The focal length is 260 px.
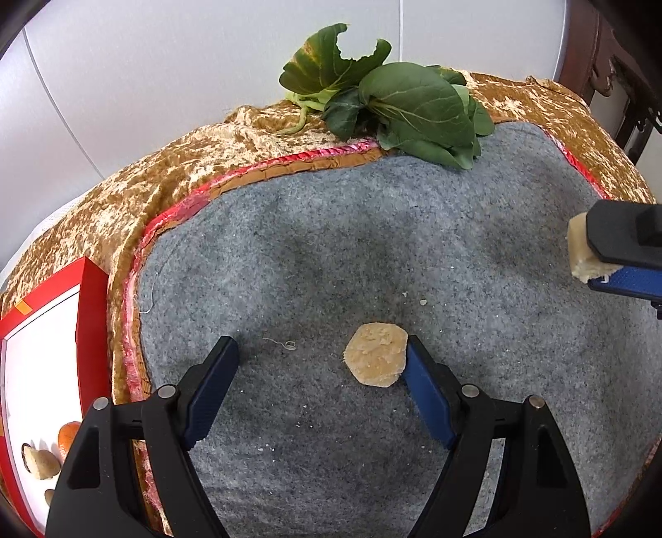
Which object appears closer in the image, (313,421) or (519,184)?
(313,421)

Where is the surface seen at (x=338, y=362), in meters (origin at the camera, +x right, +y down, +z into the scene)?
(0.009, 0.042, 0.112)

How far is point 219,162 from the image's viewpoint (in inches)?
6.84

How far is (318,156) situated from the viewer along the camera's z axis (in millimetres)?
163

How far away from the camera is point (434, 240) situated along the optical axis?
0.131 metres

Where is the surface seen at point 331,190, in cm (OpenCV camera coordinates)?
(0.7, -4.7, 14.5)

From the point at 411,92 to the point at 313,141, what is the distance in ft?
0.350

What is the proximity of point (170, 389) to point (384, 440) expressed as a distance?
0.294 feet

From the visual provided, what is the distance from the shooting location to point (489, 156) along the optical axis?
0.491 feet

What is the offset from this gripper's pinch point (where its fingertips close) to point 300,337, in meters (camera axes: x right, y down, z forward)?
(-0.008, -0.004, -0.014)

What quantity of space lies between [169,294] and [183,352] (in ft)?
0.106

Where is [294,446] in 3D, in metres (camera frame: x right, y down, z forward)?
(-0.011, 0.077, 0.093)

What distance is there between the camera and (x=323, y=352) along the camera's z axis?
0.114 metres

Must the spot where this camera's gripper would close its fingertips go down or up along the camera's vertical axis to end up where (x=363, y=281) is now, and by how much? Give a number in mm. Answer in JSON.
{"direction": "up", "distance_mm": 30}

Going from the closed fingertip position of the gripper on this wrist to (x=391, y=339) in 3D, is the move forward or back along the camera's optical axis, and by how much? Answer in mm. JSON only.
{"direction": "back", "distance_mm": 28}

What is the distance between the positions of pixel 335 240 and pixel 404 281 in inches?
1.64

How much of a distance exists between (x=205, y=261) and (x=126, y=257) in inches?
2.80

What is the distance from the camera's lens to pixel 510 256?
121mm

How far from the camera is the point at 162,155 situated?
0.210 meters

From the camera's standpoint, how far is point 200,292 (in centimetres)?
12.5

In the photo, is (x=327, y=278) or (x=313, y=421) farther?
(x=327, y=278)

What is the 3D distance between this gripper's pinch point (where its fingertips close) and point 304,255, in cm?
4.3

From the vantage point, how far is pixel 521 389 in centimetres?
8.5

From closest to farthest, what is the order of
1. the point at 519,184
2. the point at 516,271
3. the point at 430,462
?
the point at 430,462 < the point at 516,271 < the point at 519,184

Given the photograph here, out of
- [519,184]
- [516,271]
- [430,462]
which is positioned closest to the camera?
[430,462]

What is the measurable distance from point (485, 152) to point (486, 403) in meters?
0.179

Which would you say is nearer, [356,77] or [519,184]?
[356,77]
